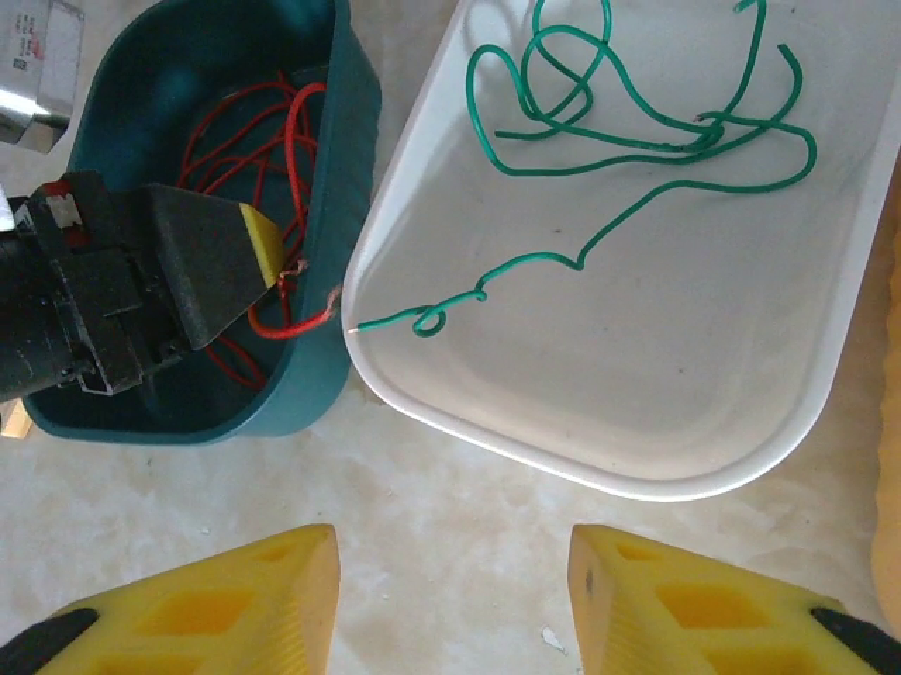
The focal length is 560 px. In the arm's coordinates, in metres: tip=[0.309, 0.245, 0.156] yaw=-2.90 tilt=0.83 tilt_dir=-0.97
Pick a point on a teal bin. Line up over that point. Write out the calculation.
Teal bin: at (189, 52)
Going straight down, the gripper lands at: (580, 534)
Gap right in the picture ~ -0.201 m
Gap up in the picture ~ 0.272 m
Picture right, in the arm's axes = (cos(yaw), sin(yaw)) = (cos(-2.90), sin(-2.90)) = (-0.971, -0.239)
Picture up, in the arm's axes = (-sin(yaw), cos(yaw)) = (0.239, -0.971)
Move = gap right * picture right + gap up * picture up = -0.201 * (-0.971, -0.239) + 0.272 * (0.239, -0.971) = (0.260, -0.216) m
New position = tip + move = (0.309, 0.245) + (0.260, -0.216) = (0.569, 0.029) m
Length of the move = sqrt(0.260**2 + (-0.216)**2) = 0.338 m
Lined up before the move (within 0.02 m)? 0.338 >= 0.02, so no
